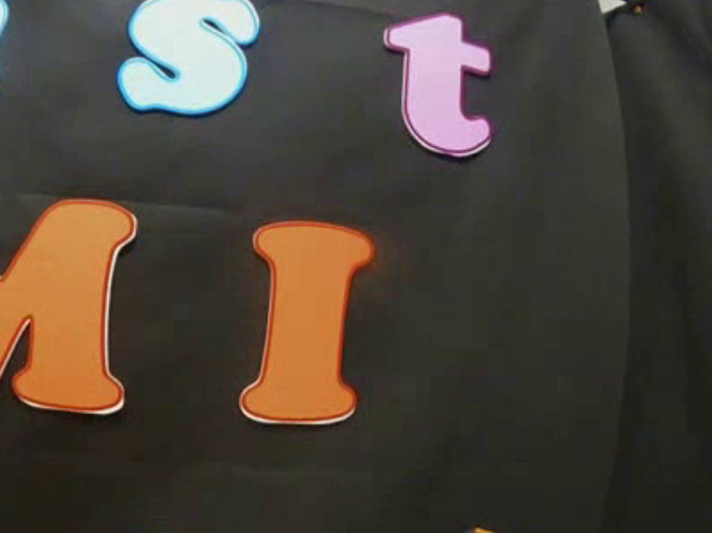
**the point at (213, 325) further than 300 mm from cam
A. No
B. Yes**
B

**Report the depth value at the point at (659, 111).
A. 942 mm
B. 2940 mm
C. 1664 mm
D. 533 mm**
A

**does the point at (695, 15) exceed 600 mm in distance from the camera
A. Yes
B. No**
A

